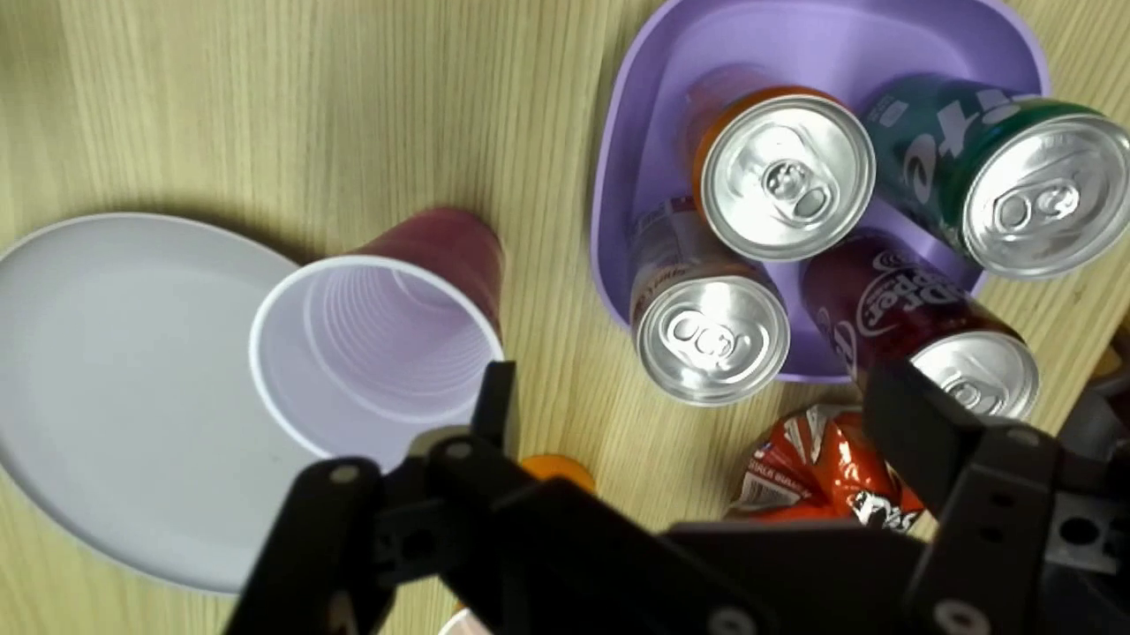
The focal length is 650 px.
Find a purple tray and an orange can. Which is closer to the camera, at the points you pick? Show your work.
Purple tray: at (833, 45), depth ≈ 28.6 cm
Orange can: at (779, 153), depth ≈ 20.3 cm
Comparison: 20.3 < 28.6
Closer: orange can
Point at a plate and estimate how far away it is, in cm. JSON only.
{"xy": [146, 451], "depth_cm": 39.9}
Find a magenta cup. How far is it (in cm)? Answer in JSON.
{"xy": [374, 327], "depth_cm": 29.1}
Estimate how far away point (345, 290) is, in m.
0.270
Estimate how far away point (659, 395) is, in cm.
36.9
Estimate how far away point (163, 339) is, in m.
0.366
